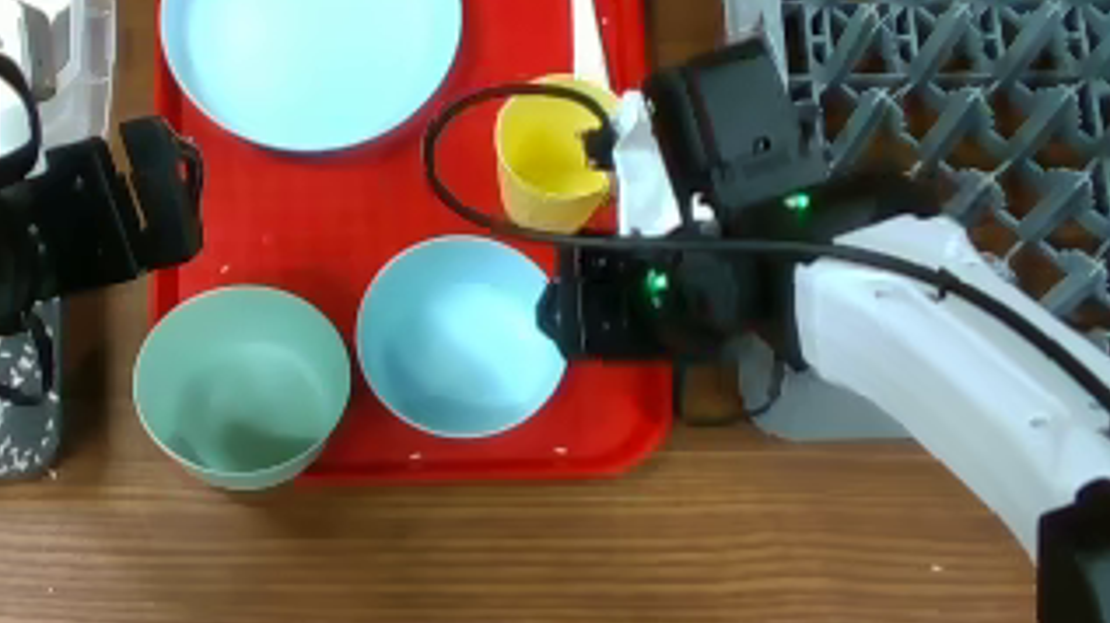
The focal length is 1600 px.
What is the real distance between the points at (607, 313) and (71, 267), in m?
0.266
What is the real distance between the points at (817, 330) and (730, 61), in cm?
14.2
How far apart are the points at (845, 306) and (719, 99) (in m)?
0.136
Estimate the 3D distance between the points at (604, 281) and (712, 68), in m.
0.140
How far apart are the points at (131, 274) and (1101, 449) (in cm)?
40.1
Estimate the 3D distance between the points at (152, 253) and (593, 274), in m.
0.222
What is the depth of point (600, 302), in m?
0.796
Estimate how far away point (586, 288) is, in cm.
79.4
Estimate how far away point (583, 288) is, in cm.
79.4
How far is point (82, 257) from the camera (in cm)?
71.0
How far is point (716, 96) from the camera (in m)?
0.694
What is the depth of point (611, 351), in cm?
79.5
